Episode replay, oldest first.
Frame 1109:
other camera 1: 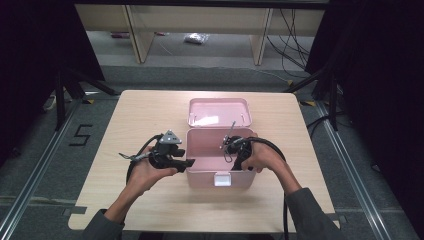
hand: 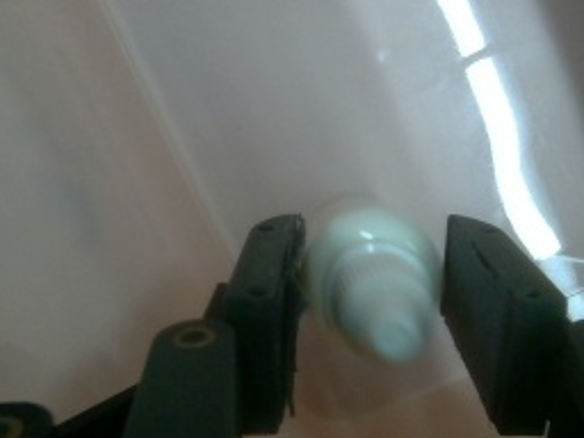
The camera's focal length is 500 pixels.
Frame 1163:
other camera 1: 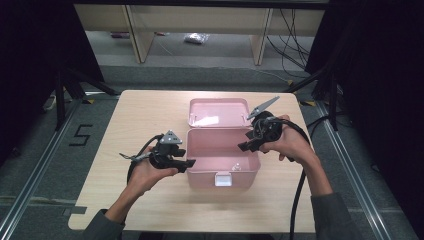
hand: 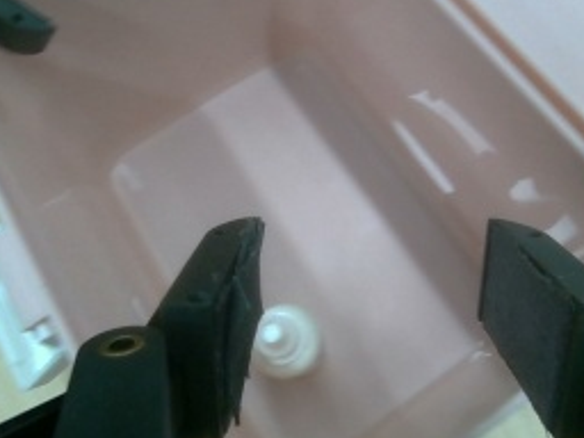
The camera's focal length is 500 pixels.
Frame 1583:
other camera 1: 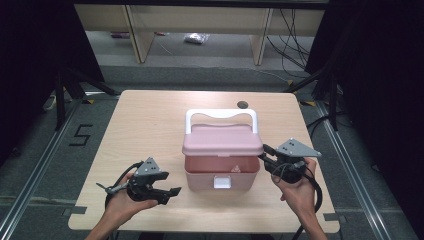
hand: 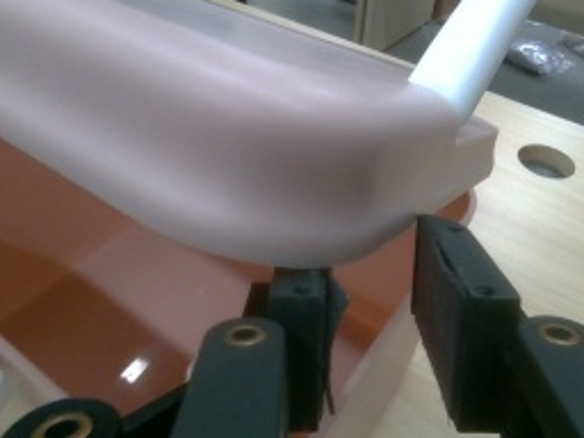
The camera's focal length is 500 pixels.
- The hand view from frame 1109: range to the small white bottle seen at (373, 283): 8.0 cm
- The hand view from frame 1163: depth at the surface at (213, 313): 7.1 cm
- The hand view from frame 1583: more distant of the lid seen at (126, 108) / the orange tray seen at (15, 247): The orange tray
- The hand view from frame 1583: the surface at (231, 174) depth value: 8.3 cm
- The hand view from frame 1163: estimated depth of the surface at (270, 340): 20.5 cm
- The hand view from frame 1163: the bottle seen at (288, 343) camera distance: 20.5 cm
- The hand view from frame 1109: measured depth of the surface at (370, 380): 15.9 cm
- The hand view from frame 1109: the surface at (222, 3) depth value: 15.0 cm
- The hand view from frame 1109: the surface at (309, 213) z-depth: 15.6 cm
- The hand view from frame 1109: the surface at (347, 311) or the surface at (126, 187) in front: The surface at (347, 311)
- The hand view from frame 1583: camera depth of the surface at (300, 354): 7.6 cm
